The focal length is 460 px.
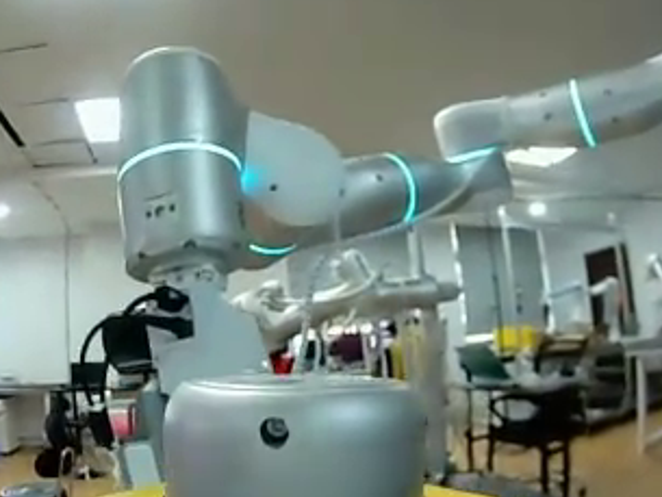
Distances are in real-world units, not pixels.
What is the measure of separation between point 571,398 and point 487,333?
8.370ft

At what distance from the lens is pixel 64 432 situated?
3059 millimetres

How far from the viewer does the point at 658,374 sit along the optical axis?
3.60 meters

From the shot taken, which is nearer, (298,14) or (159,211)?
(159,211)

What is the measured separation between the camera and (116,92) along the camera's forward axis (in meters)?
2.60

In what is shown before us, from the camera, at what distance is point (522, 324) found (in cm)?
459.0

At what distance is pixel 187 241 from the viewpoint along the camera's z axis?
0.982 feet

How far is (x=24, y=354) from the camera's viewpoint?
3.73 metres

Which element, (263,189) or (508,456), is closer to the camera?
(263,189)

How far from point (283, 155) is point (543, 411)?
226.8 cm

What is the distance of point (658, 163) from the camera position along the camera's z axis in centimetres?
398.2

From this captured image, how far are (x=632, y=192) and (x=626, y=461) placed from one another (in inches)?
133.56

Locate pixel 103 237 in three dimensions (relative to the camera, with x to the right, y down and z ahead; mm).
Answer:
(-2317, -149, 4296)

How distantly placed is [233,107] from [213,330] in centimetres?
18.5

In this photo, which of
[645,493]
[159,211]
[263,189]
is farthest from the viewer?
[645,493]

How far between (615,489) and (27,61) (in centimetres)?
414.1

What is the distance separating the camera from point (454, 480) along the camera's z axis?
183.6 cm

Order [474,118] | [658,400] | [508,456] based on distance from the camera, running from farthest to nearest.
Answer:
1. [658,400]
2. [508,456]
3. [474,118]

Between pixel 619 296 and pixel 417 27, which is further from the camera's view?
pixel 619 296

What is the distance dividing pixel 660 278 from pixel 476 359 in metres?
1.98

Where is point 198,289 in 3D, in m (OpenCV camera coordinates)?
(-0.091, 0.028, 0.306)

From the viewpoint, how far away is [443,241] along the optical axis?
193.81 inches

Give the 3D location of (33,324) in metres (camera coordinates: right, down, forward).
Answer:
(-2.949, 0.698, 3.839)
